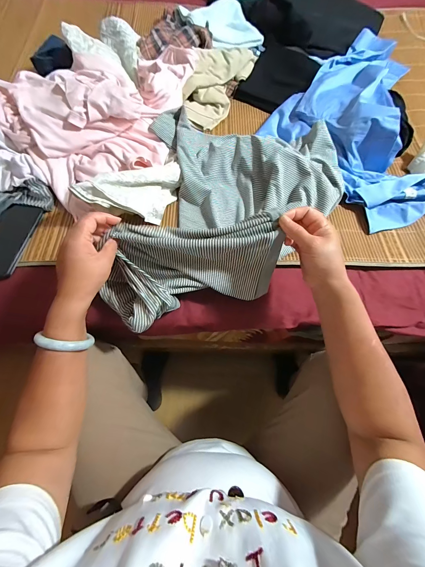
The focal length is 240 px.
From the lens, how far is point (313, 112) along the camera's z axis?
0.57 metres

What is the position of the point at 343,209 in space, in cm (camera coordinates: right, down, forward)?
(29.2, -16.5, 54.0)

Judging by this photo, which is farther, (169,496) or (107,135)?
(107,135)

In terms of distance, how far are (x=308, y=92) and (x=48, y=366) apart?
79.6 cm

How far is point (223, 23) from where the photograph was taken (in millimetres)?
710

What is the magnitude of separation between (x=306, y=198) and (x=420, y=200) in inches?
9.92

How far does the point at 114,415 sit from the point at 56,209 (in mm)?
422

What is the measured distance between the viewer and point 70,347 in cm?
33.1

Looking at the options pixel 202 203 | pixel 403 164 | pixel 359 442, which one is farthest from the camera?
pixel 403 164

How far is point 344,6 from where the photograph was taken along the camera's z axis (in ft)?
2.37

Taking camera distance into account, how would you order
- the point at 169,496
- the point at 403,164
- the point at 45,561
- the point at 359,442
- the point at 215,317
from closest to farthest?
the point at 45,561
the point at 169,496
the point at 359,442
the point at 215,317
the point at 403,164

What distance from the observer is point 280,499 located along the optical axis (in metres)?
0.34

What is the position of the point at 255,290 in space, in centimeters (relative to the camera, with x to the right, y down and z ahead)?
(7.5, 1.2, 42.1)

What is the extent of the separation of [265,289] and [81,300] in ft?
0.93

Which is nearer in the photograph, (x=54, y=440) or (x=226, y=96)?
(x=54, y=440)

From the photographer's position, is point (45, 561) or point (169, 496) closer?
point (45, 561)

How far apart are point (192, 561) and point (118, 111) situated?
0.69 meters

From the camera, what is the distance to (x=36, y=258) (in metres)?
0.47

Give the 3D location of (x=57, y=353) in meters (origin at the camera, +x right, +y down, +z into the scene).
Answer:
(-0.213, 0.096, 0.333)

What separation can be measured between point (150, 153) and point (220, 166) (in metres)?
0.16

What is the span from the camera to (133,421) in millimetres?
429

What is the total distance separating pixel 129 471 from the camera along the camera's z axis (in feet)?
1.32

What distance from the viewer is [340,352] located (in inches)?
13.35
